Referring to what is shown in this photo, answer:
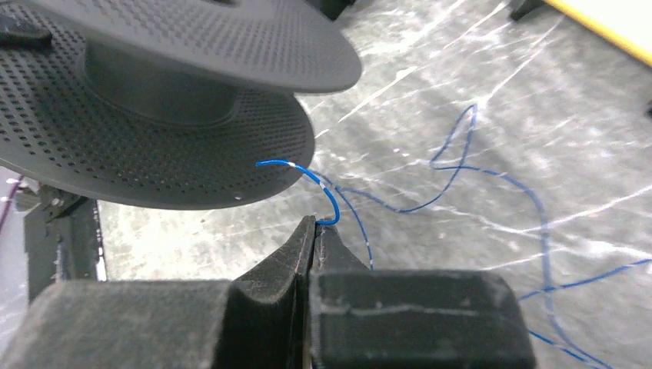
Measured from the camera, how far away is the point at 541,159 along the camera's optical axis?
0.911 feet

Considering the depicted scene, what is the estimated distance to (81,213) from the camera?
454mm

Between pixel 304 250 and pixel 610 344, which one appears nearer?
pixel 304 250

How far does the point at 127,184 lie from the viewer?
0.137 meters

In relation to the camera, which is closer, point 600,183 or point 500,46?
point 600,183

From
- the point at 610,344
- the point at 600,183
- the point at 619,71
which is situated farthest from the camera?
the point at 619,71

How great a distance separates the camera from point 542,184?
0.887 ft

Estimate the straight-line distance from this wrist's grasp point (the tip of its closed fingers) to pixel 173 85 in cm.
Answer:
9.7

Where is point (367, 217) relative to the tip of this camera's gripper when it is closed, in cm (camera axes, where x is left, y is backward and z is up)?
(-3.8, -16.3, -1.3)

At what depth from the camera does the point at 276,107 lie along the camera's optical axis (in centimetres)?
23.3

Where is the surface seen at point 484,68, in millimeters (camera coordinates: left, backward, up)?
(-150, -327, 112)

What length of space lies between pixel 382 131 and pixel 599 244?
201 mm

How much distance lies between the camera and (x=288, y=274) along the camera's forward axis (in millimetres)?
82

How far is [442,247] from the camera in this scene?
11.01 inches

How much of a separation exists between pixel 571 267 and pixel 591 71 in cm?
17.4

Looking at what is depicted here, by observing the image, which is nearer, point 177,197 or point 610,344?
point 177,197

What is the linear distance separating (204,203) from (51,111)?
0.252 ft

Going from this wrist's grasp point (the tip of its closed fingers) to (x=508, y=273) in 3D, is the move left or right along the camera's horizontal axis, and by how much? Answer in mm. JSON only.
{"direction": "right", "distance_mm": 142}

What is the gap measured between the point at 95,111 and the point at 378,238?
0.228 m

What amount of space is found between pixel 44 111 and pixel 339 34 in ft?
0.541

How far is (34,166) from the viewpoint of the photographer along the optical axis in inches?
4.83

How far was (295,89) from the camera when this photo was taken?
0.412 ft

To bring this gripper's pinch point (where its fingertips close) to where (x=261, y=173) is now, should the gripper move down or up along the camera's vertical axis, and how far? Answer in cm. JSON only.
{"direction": "up", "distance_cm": 2.4}

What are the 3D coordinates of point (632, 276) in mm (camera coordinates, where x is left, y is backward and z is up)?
(-209, -230, -65)

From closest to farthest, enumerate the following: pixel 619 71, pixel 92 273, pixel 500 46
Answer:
pixel 619 71 → pixel 500 46 → pixel 92 273

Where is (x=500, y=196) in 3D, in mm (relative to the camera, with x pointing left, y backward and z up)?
(-141, -278, -11)

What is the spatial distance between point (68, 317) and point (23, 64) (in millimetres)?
186
